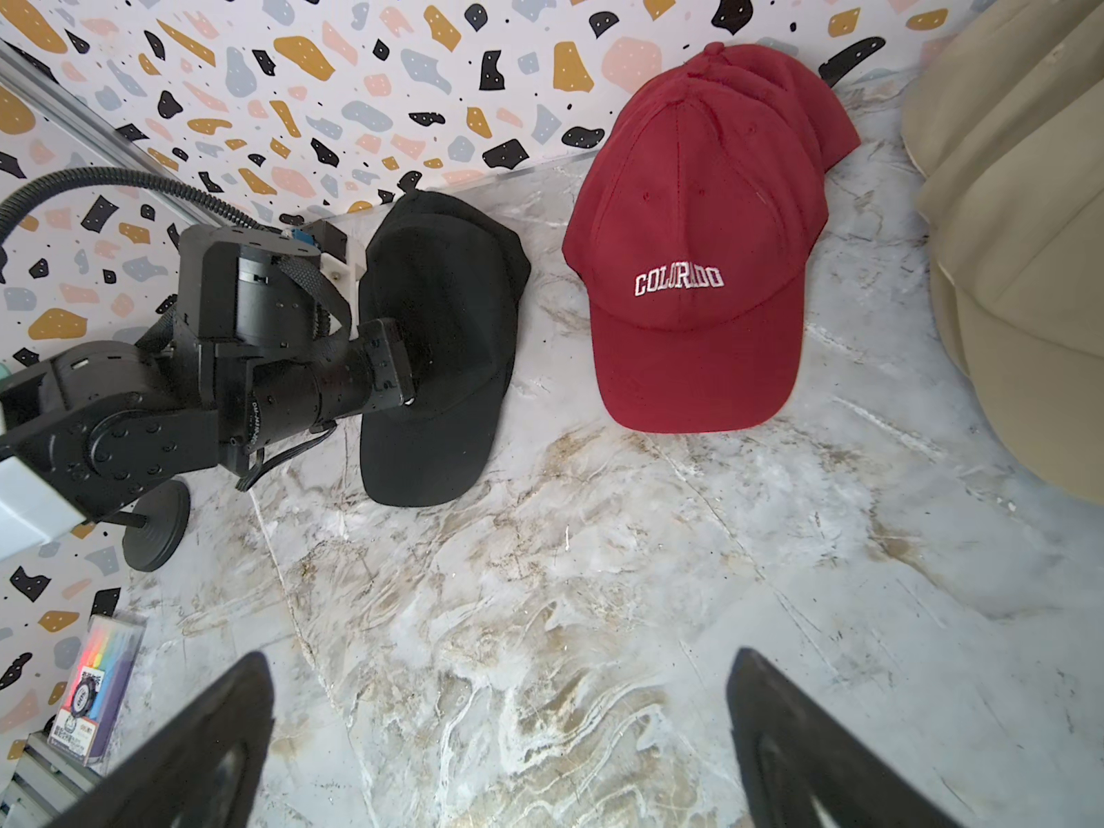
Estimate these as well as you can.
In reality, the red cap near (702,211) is 18.6 cm wide.
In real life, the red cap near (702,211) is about 30.8 cm long.
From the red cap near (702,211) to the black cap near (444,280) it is 23.5 cm.
